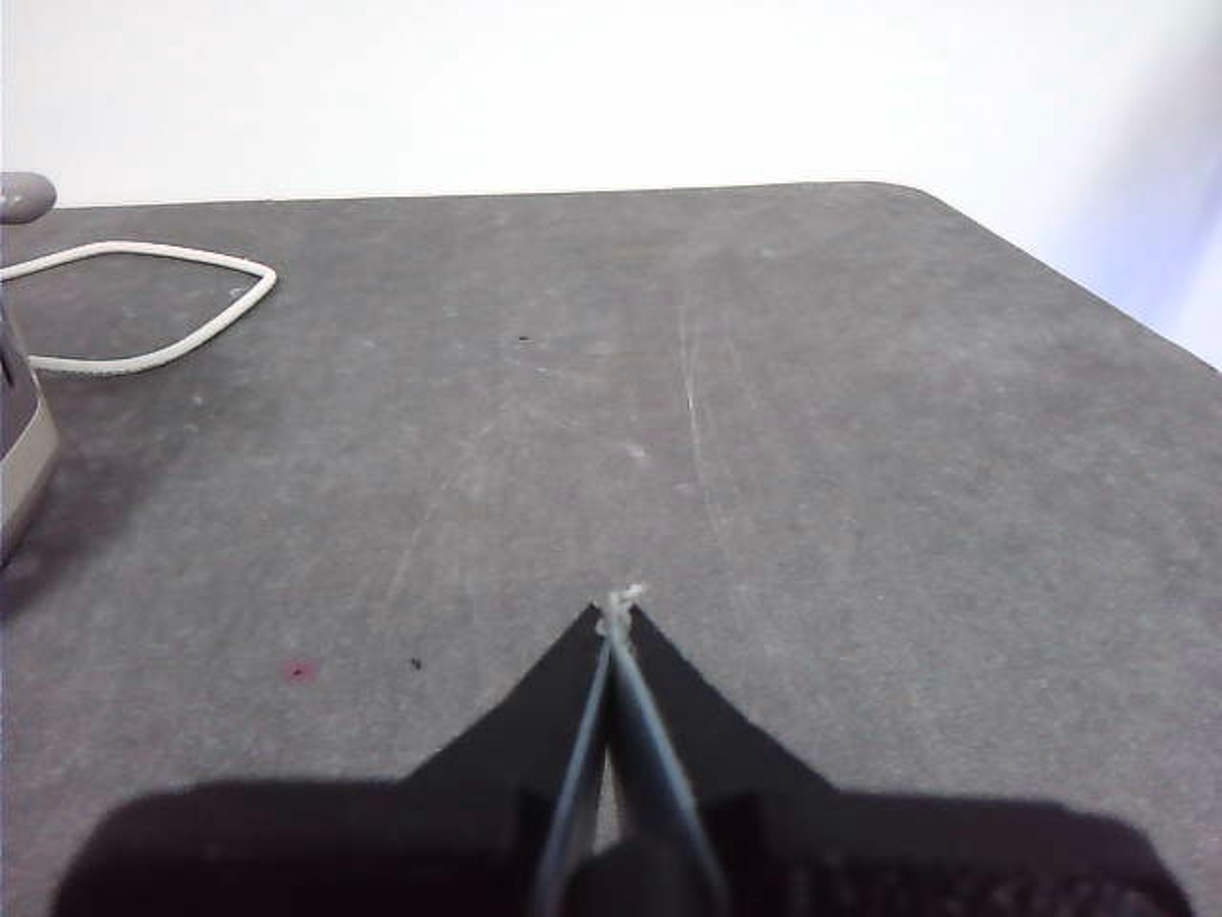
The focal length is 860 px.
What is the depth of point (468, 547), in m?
0.33
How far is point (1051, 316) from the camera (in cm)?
54.0
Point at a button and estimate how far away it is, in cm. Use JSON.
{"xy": [21, 191], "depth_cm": 27.4}
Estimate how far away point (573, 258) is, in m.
0.61
